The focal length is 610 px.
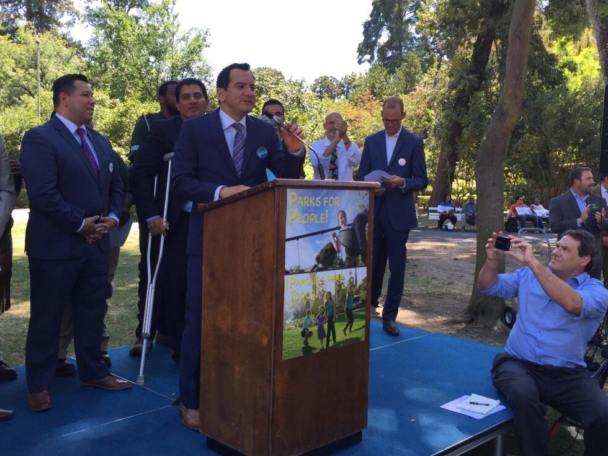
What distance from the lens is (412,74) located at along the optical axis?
3786cm

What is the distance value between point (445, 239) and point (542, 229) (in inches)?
434

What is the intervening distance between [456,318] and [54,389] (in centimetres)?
521

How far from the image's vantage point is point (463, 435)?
3.60 meters

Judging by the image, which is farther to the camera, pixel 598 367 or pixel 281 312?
pixel 598 367

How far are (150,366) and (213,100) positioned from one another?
78.6 feet

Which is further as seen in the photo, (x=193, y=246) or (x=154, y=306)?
(x=154, y=306)

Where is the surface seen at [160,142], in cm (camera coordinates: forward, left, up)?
(477, 114, 68)

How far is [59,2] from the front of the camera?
46.8 m

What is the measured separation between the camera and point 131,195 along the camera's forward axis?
5179 mm

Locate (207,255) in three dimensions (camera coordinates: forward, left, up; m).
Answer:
(3.21, 0.51, -0.15)

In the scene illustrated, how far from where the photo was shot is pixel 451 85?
23.8 metres

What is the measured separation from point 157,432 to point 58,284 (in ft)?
3.78

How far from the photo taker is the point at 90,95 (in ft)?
13.1

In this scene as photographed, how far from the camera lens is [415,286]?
10672 mm

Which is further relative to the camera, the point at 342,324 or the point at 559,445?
the point at 559,445

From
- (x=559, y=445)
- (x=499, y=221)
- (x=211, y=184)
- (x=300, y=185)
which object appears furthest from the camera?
(x=499, y=221)

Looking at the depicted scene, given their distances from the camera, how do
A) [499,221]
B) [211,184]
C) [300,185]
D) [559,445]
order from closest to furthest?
[300,185]
[211,184]
[559,445]
[499,221]

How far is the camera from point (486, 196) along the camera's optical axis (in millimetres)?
7446

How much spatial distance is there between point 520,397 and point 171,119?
3.24 meters

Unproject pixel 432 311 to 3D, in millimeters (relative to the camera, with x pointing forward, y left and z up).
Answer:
(8779, -1832, -1184)

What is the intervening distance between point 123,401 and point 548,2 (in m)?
21.1

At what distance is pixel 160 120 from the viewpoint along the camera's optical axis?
192 inches
